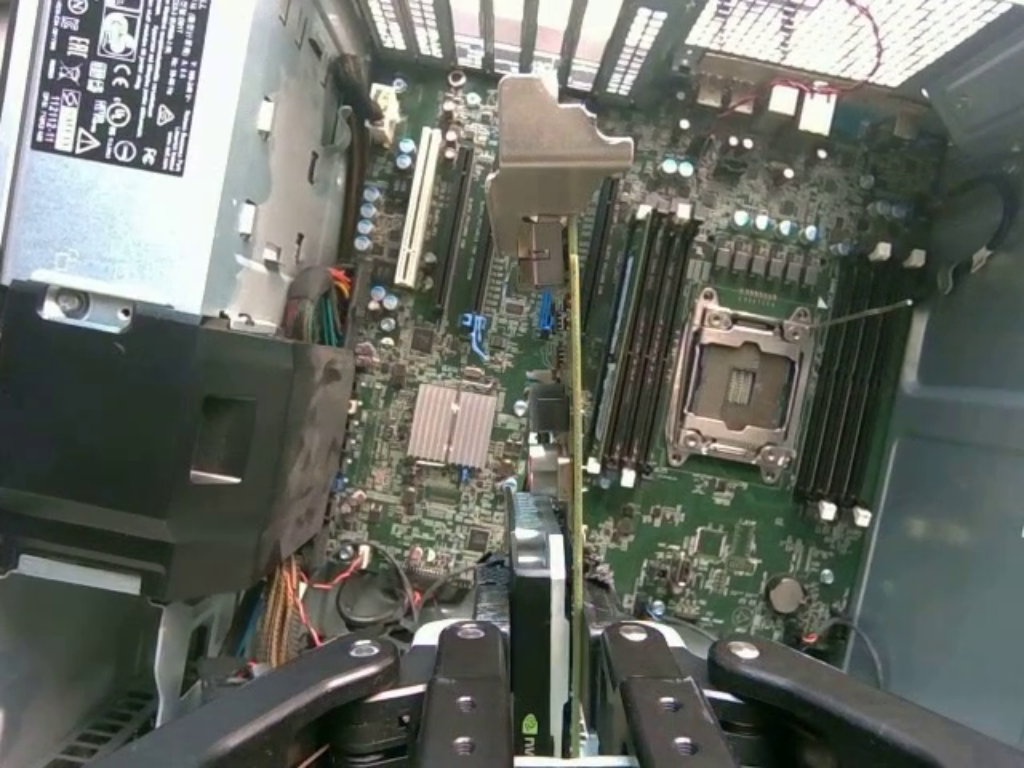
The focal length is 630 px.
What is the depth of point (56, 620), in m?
0.277
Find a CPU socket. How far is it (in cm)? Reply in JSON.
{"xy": [741, 364], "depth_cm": 35.8}
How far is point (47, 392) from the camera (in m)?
0.208
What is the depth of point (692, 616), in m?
0.365
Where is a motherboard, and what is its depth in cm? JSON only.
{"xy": [752, 231], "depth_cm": 35.6}
